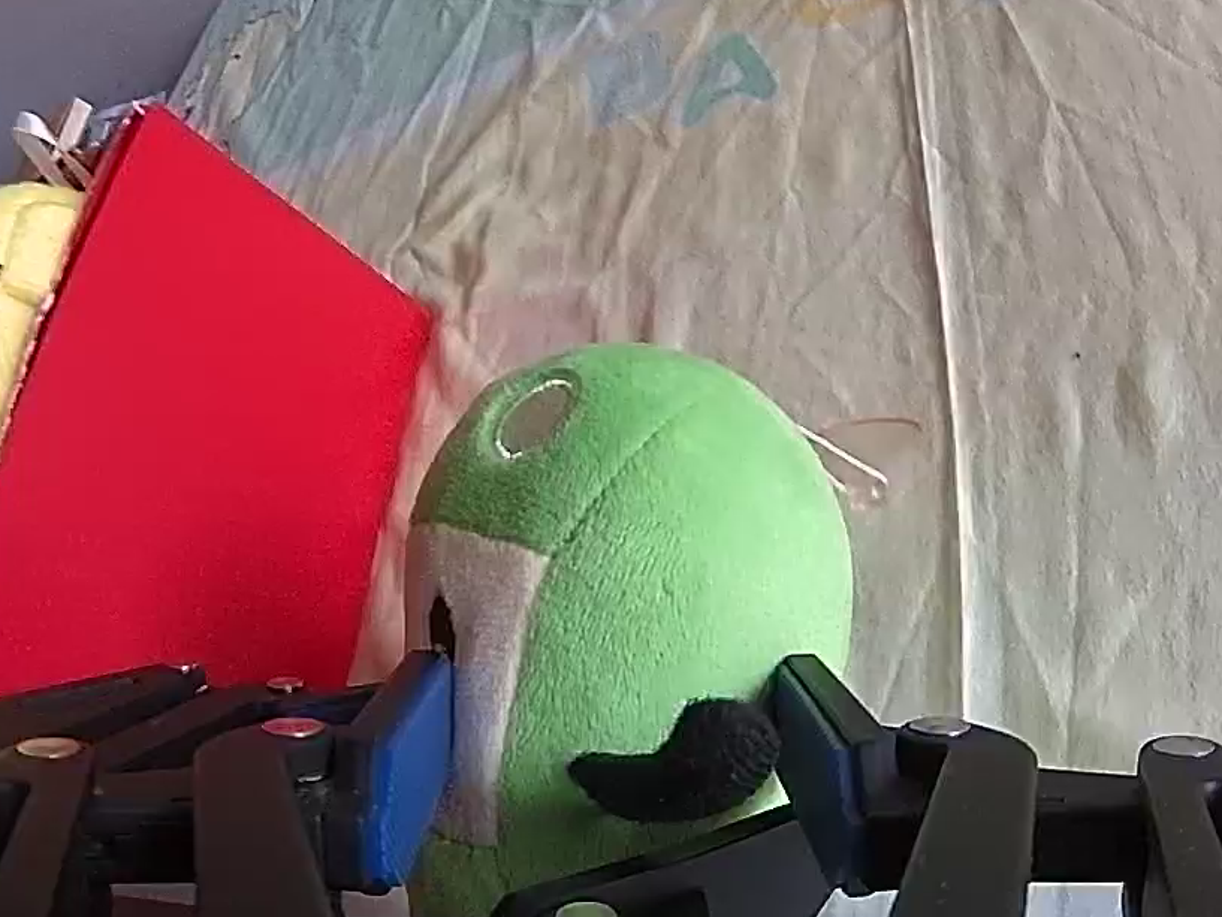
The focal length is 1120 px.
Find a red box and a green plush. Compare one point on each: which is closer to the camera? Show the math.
Red box: pixel (192, 476), depth ≈ 29.2 cm
Green plush: pixel (624, 530), depth ≈ 13.3 cm
Depths: 13.3 < 29.2
Closer: green plush
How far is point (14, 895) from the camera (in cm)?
6.2
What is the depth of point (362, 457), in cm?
34.7
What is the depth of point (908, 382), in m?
0.25
